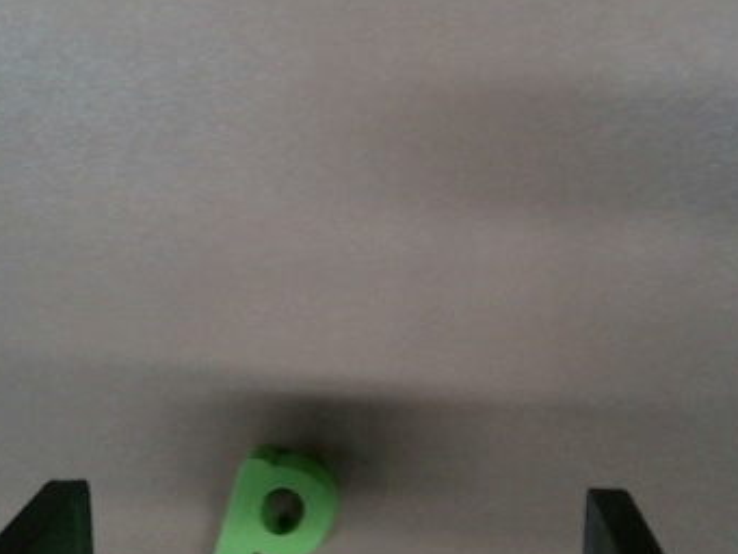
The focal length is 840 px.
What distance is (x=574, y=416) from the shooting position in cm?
20.5

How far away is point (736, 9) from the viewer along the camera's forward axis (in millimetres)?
184

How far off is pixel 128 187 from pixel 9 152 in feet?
0.097

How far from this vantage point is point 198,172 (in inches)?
7.78

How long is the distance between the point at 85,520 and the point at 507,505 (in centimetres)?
10.2

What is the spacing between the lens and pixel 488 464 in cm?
20.8

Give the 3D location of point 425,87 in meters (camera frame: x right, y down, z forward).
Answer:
(0.013, -0.044, 0.191)

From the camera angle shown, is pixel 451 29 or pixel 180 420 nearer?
pixel 451 29

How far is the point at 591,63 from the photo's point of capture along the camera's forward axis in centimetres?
18.8

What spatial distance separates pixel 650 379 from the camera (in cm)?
20.2

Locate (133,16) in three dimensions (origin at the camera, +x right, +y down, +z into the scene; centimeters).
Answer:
(-5.5, -6.0, 19.1)

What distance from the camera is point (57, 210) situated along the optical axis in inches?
7.92

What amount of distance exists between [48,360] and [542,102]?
13.4 centimetres

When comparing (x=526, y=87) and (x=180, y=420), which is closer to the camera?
(x=526, y=87)

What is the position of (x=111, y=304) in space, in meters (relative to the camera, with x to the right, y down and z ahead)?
(-0.062, 0.006, 0.205)

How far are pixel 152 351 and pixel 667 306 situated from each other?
0.407ft

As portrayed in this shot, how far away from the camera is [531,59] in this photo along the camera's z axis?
188 mm

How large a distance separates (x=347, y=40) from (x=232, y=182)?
0.140 feet

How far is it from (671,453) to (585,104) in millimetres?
87

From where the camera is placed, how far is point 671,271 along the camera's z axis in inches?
7.73
